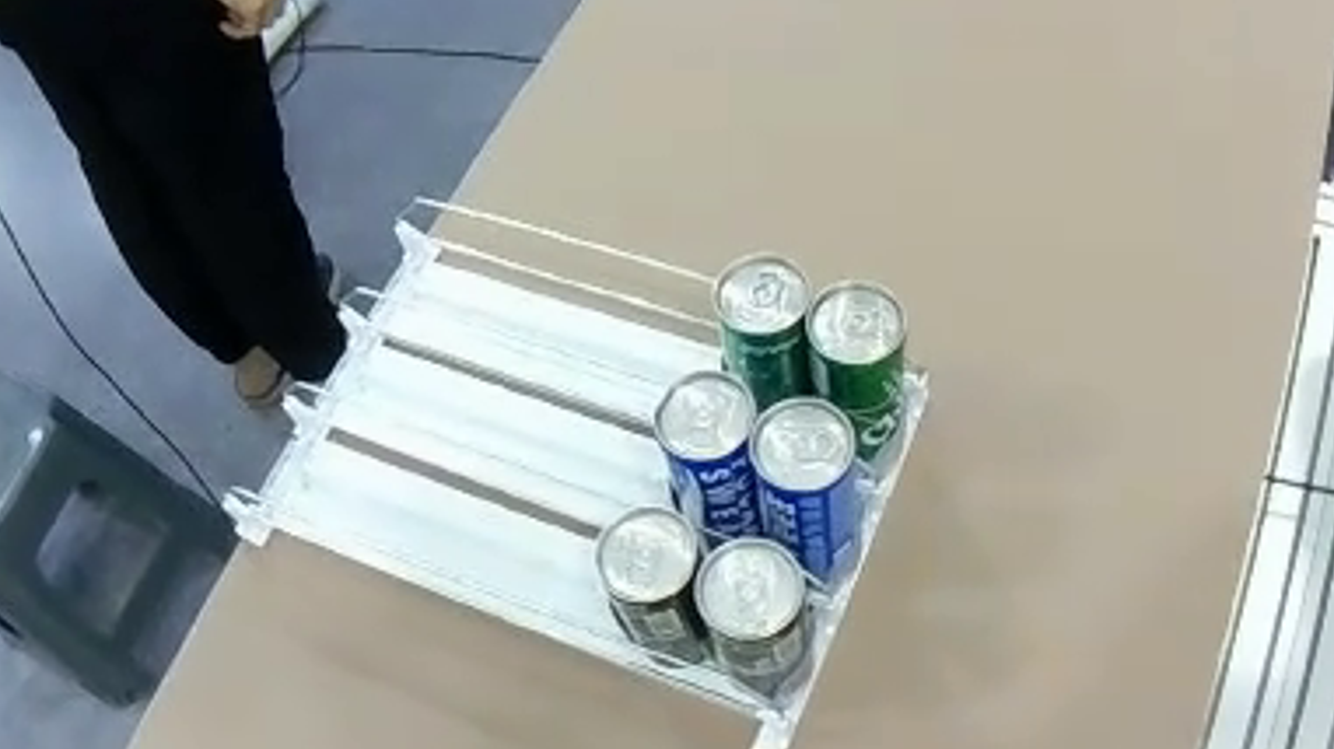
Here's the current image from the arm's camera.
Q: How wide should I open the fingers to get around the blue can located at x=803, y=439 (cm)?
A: 4.9 centimeters.
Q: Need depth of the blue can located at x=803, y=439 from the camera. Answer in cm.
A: 61.5 centimeters.
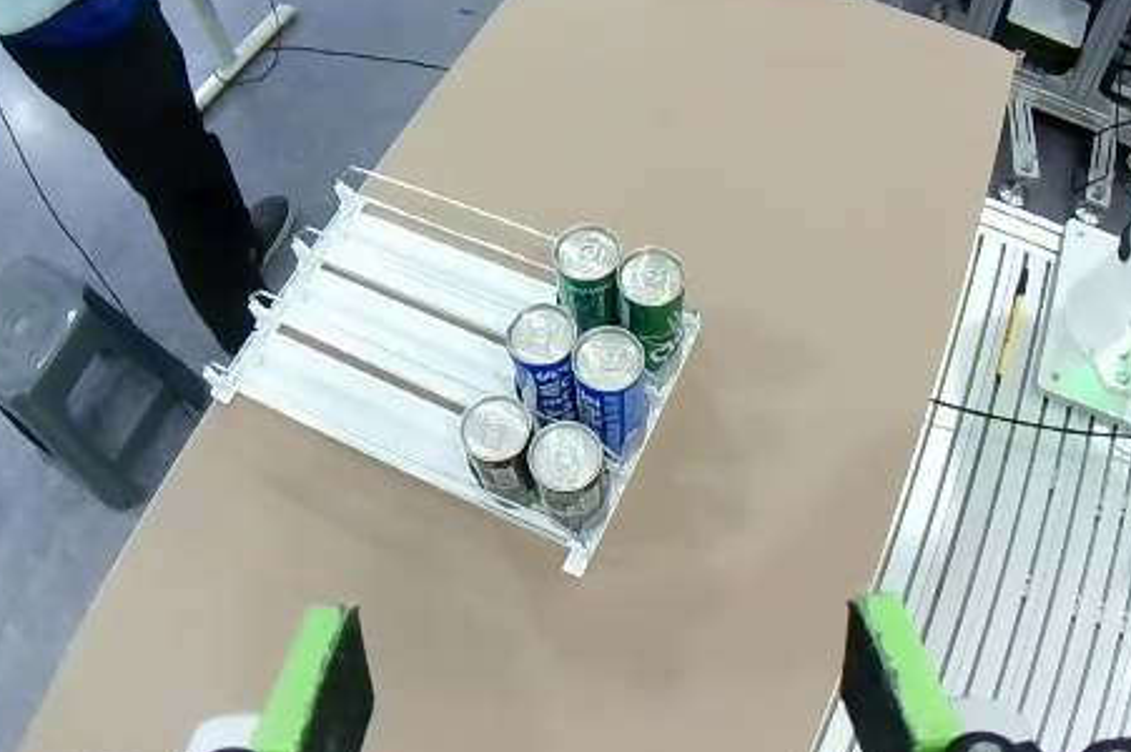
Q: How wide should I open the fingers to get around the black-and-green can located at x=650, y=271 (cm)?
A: 4.6 centimeters.
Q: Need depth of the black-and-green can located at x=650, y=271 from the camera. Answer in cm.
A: 66.9 centimeters.
